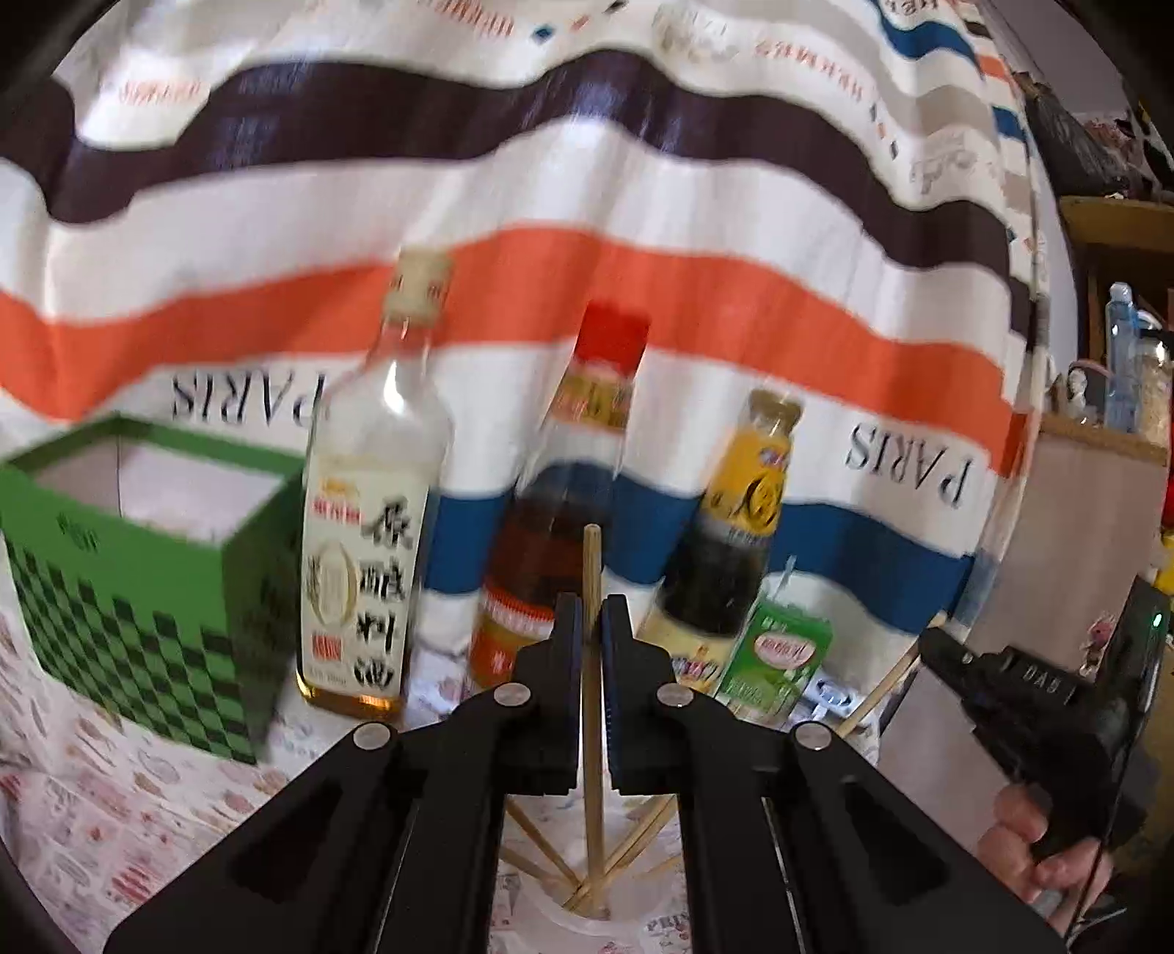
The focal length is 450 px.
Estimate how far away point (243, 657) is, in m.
0.143
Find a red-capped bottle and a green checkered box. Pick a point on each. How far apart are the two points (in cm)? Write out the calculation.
Red-capped bottle: pixel (564, 485), depth ≈ 22.4 cm
Green checkered box: pixel (205, 548), depth ≈ 11.8 cm
Offset in the image plane ≈ 12.8 cm
Depth offset = 22.4 - 11.8 = 10.6 cm
Straight-line distance = √(offset in the image plane² + depth offset²) = √(12.8² + 10.6²) = 16.6 cm
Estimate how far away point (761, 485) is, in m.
0.236
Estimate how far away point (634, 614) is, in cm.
28.0
